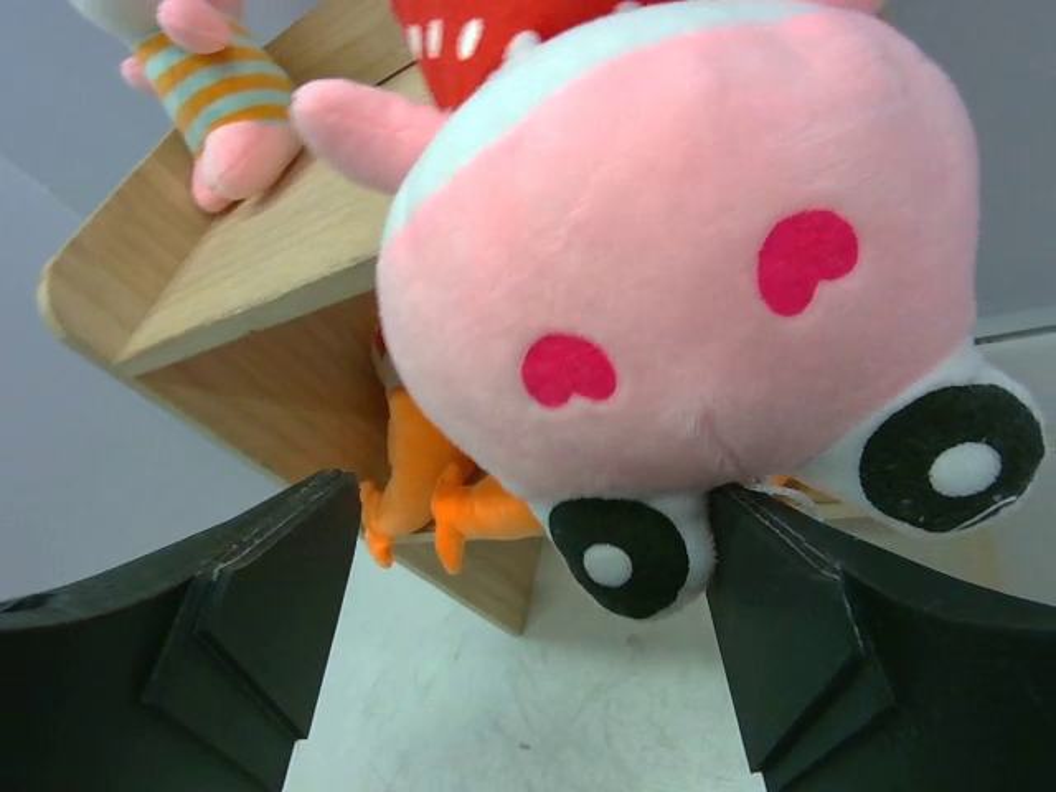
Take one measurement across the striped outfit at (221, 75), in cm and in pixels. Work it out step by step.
Physical size ≈ 6.4 cm
Edge pixels: (164, 104), (266, 53)
Size in pixels = √((266 − 164)² + (104 − 53)²) = 114 px
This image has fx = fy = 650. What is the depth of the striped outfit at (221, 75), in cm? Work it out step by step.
Depth = focal length × physical size ÷ size in pixels = 650 × 6.4 ÷ 114 = 36.5 cm
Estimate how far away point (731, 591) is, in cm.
12.5
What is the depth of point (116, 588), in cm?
7.8
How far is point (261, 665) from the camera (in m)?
0.098
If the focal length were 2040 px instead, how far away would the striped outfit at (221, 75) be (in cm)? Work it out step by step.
Depth = focal length × physical size ÷ size in pixels = 2040 × 6.4 ÷ 114 = 114.5 cm
